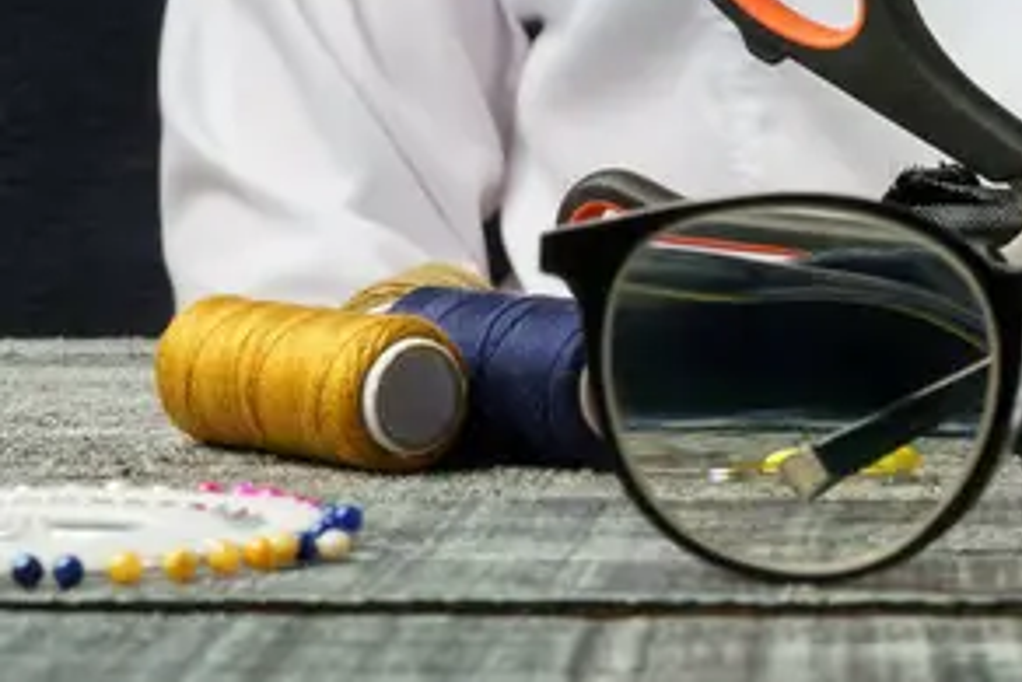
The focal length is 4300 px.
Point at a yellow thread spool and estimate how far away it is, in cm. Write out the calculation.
Location: (313, 382)
Endpoints: (155, 361), (463, 403)
Size in pixels = sqrt((463 - 155)^2 + (403 - 361)^2) = 311 px
Physical size: about 4.7 cm
Depth = focal length * physical size / size in pixels = 4300 * 4.7 / 311 = 65.0 cm
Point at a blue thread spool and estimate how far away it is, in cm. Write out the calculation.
Location: (516, 375)
Endpoints: (449, 288), (579, 463)
Size in pixels = sqrt((579 - 449)^2 + (463 - 288)^2) = 218 px
Physical size: about 3.3 cm
Depth = focal length * physical size / size in pixels = 4300 * 3.3 / 218 = 65.1 cm
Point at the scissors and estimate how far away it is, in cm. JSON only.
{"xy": [911, 103], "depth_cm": 66.0}
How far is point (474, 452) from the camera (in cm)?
65.7
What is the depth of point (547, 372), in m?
0.64
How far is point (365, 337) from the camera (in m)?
0.65
